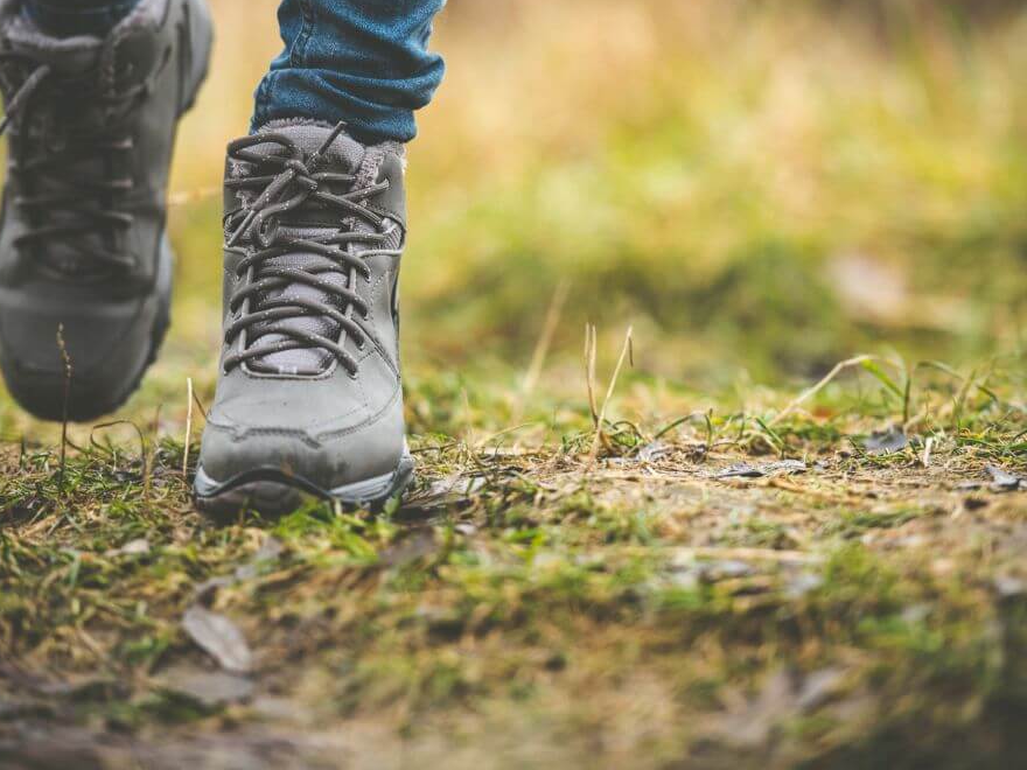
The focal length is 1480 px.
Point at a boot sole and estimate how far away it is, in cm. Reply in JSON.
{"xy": [291, 491], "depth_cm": 64.6}
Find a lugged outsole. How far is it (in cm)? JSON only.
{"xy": [166, 286], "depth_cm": 88.9}
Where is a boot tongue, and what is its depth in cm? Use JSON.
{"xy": [56, 117], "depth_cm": 81.7}
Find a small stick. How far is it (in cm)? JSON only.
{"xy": [65, 403], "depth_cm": 71.2}
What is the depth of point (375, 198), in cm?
72.7
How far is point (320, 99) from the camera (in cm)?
71.7
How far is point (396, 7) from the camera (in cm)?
70.8
